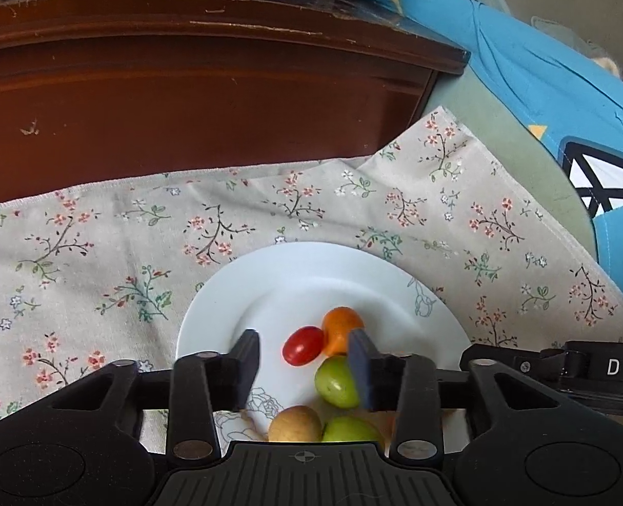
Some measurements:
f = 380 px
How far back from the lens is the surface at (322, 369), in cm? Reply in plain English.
The z-distance from the camera to the surface at (322, 369) is 21.0 cm.
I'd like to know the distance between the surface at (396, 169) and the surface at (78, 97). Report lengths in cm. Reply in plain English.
A string stretched from the surface at (396, 169) to the surface at (78, 97) would measure 31.8 cm.
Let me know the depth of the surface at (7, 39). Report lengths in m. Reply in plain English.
In camera coordinates, the surface at (7, 39) has a depth of 0.147 m.
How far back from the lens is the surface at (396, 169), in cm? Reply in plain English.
The surface at (396, 169) is at a depth of 40.4 cm.
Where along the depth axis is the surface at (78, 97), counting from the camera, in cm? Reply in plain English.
Measured from the camera, the surface at (78, 97) is 21.5 cm away.
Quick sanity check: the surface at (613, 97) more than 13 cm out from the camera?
Yes
